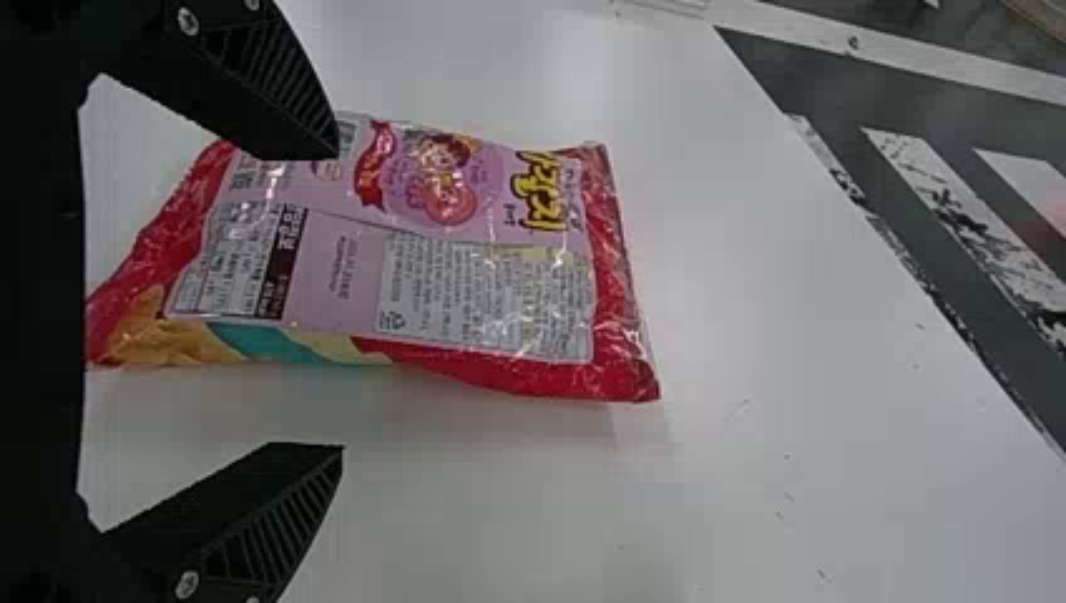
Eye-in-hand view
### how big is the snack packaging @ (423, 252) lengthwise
Somewhere around 23.2 centimeters.

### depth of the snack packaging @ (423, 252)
Around 25.5 centimeters.

